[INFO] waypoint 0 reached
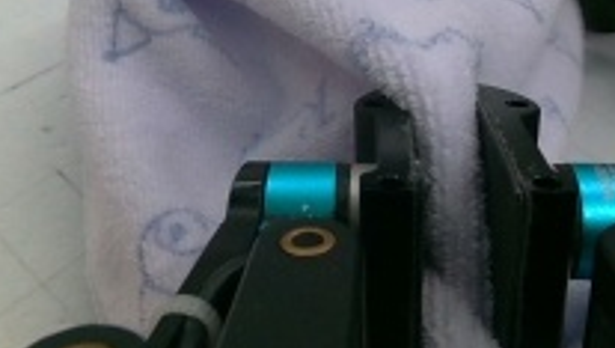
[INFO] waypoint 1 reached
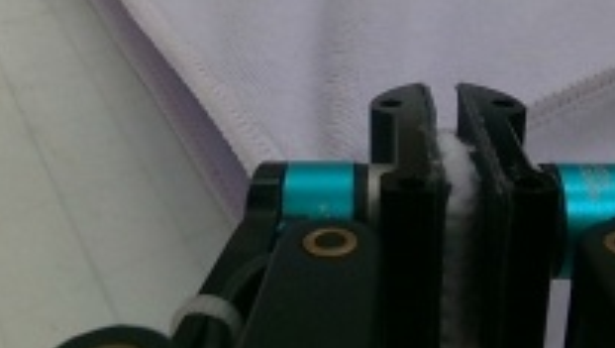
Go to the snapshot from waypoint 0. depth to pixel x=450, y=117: 97 mm
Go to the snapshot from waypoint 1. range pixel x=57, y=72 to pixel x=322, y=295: 149 mm
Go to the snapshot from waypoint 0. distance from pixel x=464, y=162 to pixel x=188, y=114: 72 mm
